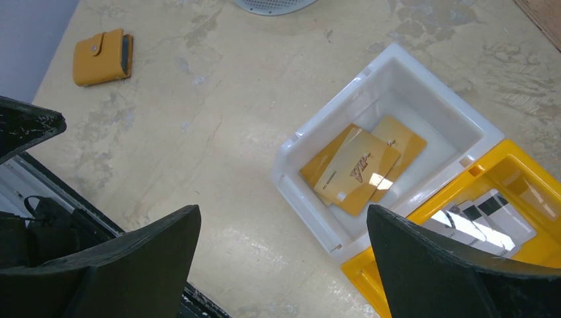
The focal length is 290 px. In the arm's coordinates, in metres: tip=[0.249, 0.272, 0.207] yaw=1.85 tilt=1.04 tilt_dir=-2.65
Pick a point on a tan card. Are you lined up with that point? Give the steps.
Tan card: at (365, 158)
Spot straight below the gripper: (340, 216)
Gap right in the picture ≈ 0.032 m
Gap up in the picture ≈ 0.063 m
Picture right, in the arm's axes = (cos(yaw), sin(yaw)) = (cos(1.85), sin(1.85)) = (-0.276, 0.961)
Picture up, in the arm's axes = (-sin(yaw), cos(yaw)) = (-0.961, -0.276)
Move = gap right × picture right + gap up × picture up = 0.032 × (-0.276, 0.961) + 0.063 × (-0.961, -0.276) = (-0.069, 0.013) m
Target = tip + move = (0.249, 0.272) + (-0.069, 0.013) = (0.180, 0.285) m
Length of the move = √((-0.069)² + 0.013²) = 0.070 m
Lined up (within 0.02 m)? 0.070 ≥ 0.02, so no
